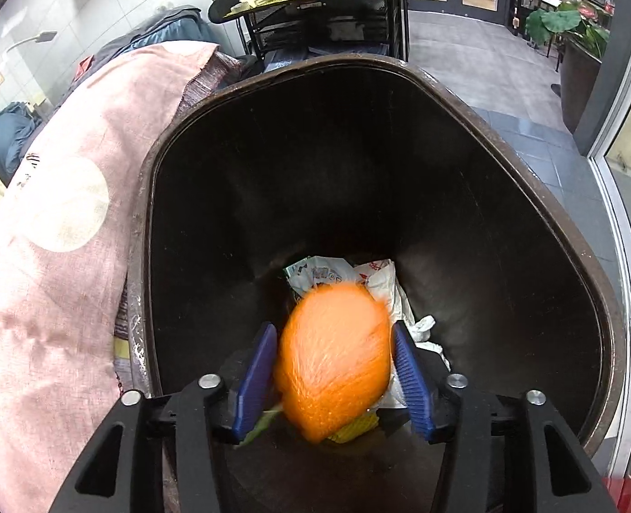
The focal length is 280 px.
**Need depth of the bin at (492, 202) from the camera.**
13.6 centimeters

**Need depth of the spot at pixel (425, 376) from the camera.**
7.5 centimeters

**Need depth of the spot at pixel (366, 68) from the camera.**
17.9 centimeters

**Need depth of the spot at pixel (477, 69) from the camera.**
149.7 centimeters

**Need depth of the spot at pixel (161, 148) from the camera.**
16.7 centimeters

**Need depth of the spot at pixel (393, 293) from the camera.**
35.4 centimeters

